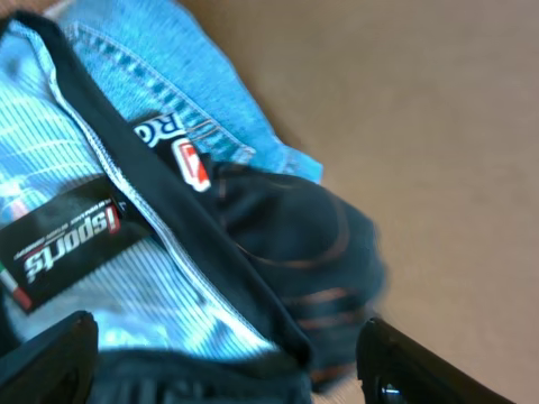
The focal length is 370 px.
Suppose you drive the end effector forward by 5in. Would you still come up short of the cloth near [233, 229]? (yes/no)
No.
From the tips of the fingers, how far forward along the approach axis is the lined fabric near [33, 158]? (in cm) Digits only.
5.6
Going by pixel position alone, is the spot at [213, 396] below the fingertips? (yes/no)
Yes.
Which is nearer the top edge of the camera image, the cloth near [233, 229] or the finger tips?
The cloth near [233, 229].
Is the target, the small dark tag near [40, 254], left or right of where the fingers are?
left
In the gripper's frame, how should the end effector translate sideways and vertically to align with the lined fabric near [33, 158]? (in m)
left 0.072, up 0.028
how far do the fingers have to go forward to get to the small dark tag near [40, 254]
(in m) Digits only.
0.036
